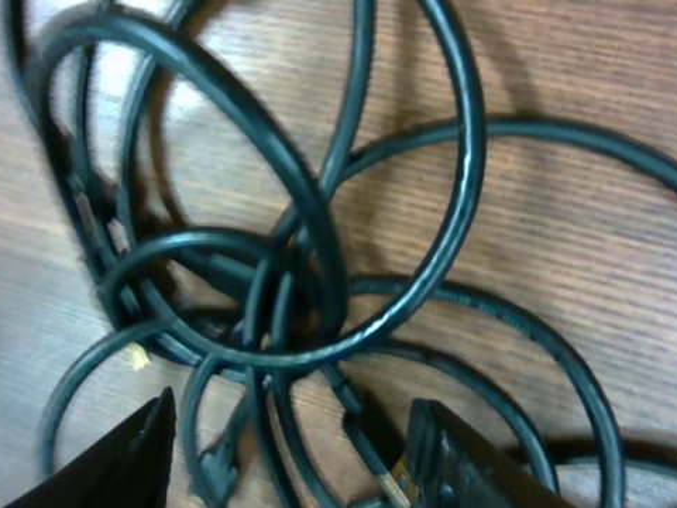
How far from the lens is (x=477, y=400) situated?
139 millimetres

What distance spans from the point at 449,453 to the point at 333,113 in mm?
89

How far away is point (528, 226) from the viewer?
12.5 cm

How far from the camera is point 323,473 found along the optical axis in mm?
155

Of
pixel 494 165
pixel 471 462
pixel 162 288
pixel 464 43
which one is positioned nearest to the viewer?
pixel 471 462

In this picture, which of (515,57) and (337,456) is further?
(337,456)

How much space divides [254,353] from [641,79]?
11.8 centimetres

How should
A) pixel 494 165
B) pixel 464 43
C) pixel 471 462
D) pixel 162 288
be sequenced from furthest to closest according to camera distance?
pixel 162 288 → pixel 494 165 → pixel 464 43 → pixel 471 462

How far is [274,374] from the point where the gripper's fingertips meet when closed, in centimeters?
4.4

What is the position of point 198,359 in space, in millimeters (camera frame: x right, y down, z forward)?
(-46, 34, 146)

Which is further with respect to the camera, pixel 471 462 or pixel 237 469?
pixel 237 469

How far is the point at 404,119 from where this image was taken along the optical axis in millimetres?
124

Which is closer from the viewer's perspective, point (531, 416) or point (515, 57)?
point (515, 57)

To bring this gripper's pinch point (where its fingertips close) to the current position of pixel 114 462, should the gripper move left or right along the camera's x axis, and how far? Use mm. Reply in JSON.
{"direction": "left", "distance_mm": 23}

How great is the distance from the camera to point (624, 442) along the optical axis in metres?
0.135

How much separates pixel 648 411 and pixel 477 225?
6.9 cm

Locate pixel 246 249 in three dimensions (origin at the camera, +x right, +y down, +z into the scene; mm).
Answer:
(-26, -1, 128)

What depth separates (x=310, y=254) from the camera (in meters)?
0.131

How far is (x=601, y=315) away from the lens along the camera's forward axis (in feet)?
0.419

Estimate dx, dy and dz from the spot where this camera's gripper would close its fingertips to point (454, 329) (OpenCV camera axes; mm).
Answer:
(42, -13, 41)

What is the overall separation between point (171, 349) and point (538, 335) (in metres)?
0.111

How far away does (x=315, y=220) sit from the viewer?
102 millimetres

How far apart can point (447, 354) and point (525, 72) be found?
7.8 cm

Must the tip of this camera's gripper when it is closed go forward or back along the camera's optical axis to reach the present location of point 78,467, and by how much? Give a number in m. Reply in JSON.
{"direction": "back", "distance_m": 0.034}

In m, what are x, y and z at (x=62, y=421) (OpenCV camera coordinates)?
(-0.109, 0.066, 0.170)

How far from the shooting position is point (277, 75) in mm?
126
